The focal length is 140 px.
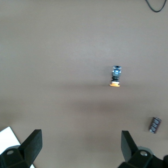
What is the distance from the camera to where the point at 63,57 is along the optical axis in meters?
0.562

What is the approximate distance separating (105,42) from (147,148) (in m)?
0.489

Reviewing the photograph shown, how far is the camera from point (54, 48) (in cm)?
56.2

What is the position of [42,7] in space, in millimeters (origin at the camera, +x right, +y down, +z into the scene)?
(-166, -303, 545)

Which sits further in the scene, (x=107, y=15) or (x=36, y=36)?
(x=36, y=36)

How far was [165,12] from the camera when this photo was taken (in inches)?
19.32

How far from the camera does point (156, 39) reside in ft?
1.666

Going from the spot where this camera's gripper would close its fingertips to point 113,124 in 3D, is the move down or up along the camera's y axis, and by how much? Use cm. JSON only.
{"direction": "down", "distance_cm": 11.5}

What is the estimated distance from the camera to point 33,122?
61.9cm

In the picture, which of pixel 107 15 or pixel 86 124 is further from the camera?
pixel 86 124

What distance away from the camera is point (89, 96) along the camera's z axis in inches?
22.52

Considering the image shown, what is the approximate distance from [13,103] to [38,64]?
213 millimetres

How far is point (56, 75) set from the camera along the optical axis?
0.577 m

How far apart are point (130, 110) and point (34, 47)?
48.0 centimetres

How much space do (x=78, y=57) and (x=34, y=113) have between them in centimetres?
31.8

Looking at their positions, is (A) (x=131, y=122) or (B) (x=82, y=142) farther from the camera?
(B) (x=82, y=142)

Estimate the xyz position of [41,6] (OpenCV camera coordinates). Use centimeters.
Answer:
(-16.7, -30.9, 54.4)

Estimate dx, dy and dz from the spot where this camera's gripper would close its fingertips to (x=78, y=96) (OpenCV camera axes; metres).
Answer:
(-0.020, -0.006, 0.414)

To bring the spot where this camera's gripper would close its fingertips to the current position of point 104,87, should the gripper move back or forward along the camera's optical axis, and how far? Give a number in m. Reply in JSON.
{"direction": "forward", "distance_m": 0.396}

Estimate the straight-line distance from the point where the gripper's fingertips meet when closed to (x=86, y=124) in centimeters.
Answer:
44.2

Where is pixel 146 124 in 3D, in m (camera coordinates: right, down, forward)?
(0.264, 0.172, 0.558)

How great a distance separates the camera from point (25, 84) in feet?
1.967

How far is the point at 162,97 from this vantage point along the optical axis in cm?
53.5

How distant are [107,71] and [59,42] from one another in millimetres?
229

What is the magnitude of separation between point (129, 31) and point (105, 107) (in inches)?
12.70
